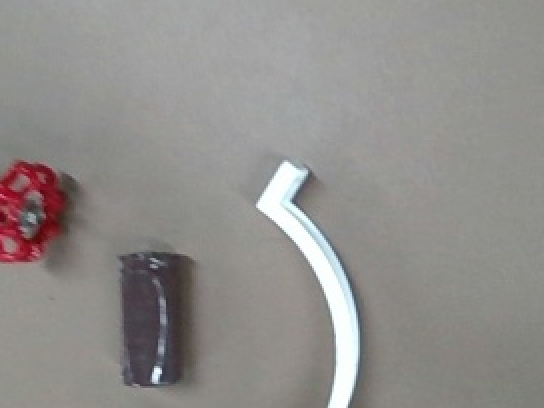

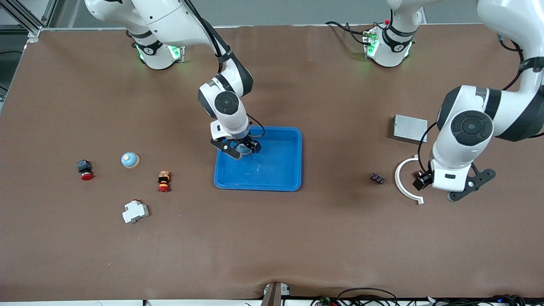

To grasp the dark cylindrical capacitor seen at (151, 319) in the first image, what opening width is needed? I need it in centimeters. 3.0 centimetres.
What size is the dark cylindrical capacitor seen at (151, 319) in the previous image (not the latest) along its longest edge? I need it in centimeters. 6.3 centimetres.
